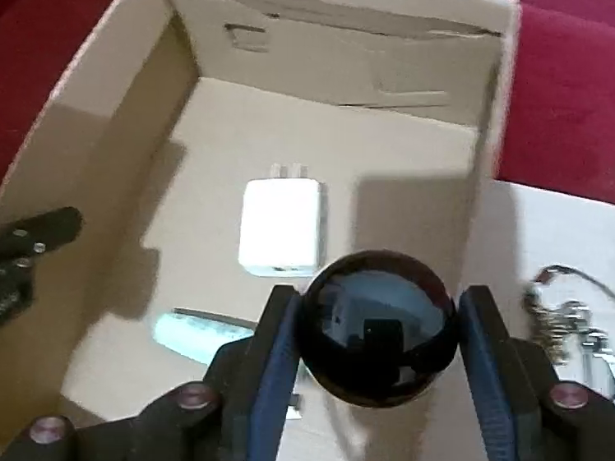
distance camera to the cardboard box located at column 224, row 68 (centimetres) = 34.0
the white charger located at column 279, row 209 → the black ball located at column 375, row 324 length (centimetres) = 18.0
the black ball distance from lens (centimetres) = 10.5
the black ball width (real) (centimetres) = 3.7
